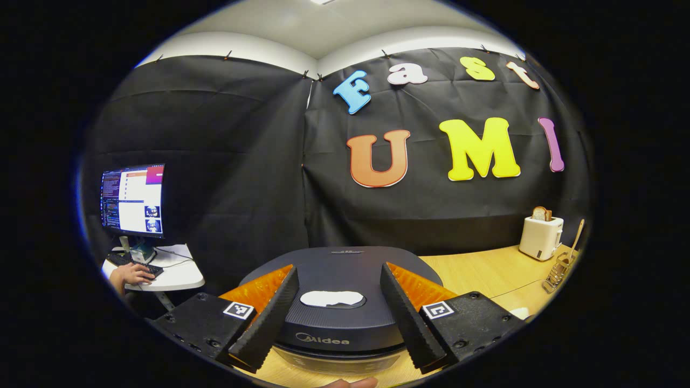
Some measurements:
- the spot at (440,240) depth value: 59 centimeters.
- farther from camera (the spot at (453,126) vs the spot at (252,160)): The spot at (252,160).
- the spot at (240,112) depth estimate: 67 centimeters.
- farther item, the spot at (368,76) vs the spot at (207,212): The spot at (368,76).
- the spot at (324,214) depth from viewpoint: 86 centimeters.
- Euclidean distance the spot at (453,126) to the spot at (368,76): 59 centimeters.
